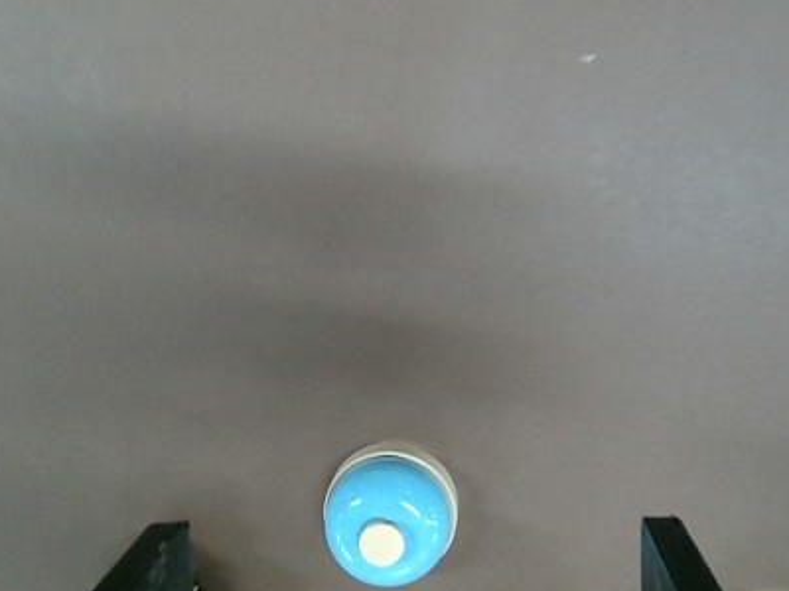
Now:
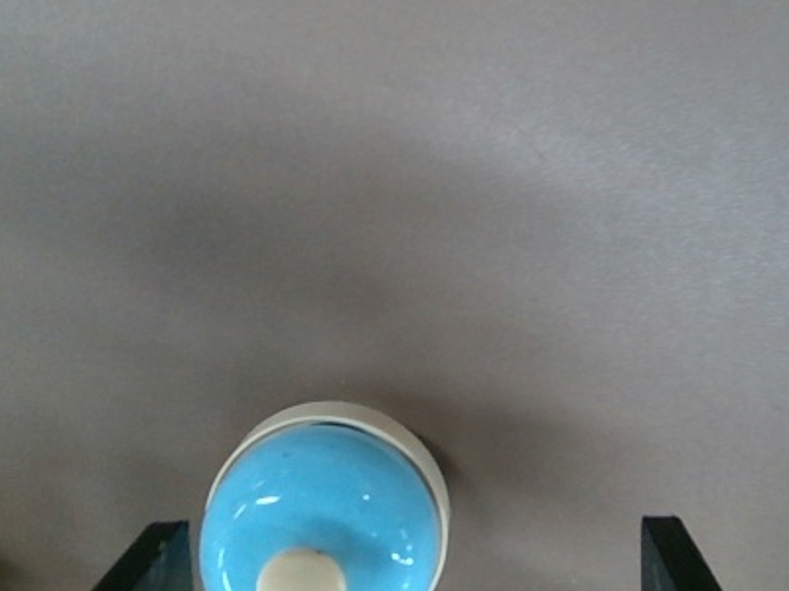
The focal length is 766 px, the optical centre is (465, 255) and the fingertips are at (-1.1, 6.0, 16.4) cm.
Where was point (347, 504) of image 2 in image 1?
[398, 499]
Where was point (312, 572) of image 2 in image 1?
[385, 533]
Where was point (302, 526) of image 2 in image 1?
[376, 514]
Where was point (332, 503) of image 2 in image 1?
[389, 500]
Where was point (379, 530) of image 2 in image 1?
[417, 510]
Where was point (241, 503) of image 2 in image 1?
[343, 505]
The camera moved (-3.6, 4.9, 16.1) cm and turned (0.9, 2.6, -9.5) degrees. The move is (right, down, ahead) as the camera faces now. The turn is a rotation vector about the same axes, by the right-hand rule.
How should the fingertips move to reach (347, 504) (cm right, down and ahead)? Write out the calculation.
Same point in image 1: (398, 499)
Lens distortion: small
Corrected for the turn = (398, 499) rotated by (-0.9, -2.6, 9.5) degrees = (322, 496)
Disparity in x = 322 - 347 = -25 px
Pixels from centre = 322 - 465 = -143 px
Depth = (focal length * move right - pixels from centre * move ahead) / disparity = (766 * (-3.6) - (-143) * 16.1) / (-25) = (-2757.6 - (-2302.3)) / (-25) = -455.3 / (-25) = 18.2 cm
Right of the camera = (x - centre x) * depth / focal length = (347 - 465) * 18.2 / 766 = -2.8 cm
Down from the camera = (y - centre y) * depth / focal length = (504 - 255) * 18.2 / 766 = 5.9 cm
From the fingertips = (right, down, depth) - fingertips = (-2.8, 5.9, 18.2) - (-1.1, 6.0, 16.4) = (-1.7, -0.1, 1.8) cm
Between the fingers? no
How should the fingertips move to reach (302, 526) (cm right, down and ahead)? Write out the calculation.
Same point in image 1: (376, 514)
Lens distortion: small, but there's too little parallax to triangulate reliably
Estimated depth: about 17.2 cm
Right of the camera = (x - centre x) * depth / focal length = (302 - 465) * 17.2 / 766 = -3.7 cm
Down from the camera = (y - centre y) * depth / focal length = (526 - 255) * 17.2 / 766 = 6.1 cm
From the fingertips = (right, down, depth) - fingertips = (-3.7, 6.1, 17.2) - (-1.1, 6.0, 16.4) = (-2.6, 0.1, 0.8) cm
Between the fingers? maybe
